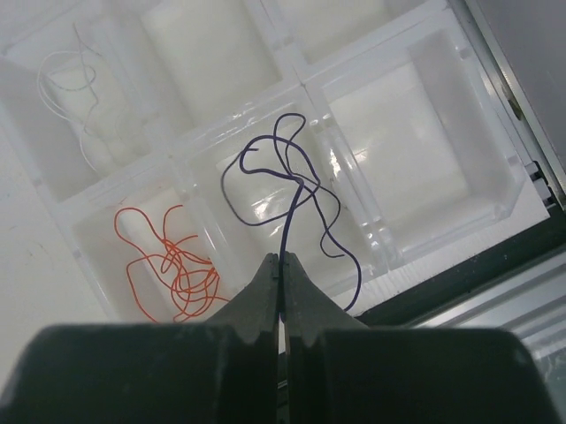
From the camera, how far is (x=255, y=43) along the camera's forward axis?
33.3 cm

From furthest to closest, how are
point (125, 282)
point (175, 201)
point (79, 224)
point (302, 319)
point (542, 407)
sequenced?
point (175, 201) > point (125, 282) > point (79, 224) > point (302, 319) > point (542, 407)

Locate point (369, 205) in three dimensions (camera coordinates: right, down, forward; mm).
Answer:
(66, -9, 268)

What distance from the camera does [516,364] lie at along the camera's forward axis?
3.1 cm

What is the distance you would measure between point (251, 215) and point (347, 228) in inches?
3.81

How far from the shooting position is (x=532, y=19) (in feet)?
1.02

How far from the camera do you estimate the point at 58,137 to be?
33.5cm

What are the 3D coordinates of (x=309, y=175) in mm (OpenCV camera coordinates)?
(26, -41, 342)

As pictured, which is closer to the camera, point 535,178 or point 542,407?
point 542,407

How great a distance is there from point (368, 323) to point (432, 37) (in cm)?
27.0

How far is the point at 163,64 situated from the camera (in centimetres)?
34.2

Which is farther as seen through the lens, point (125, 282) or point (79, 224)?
point (125, 282)

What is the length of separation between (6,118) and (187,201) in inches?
6.65

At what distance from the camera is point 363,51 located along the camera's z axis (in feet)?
0.85

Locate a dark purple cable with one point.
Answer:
(292, 190)

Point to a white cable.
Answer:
(75, 102)

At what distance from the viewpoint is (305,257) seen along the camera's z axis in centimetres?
35.2

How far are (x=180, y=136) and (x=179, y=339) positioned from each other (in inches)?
10.49

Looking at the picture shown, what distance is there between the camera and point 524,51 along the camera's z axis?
333 millimetres
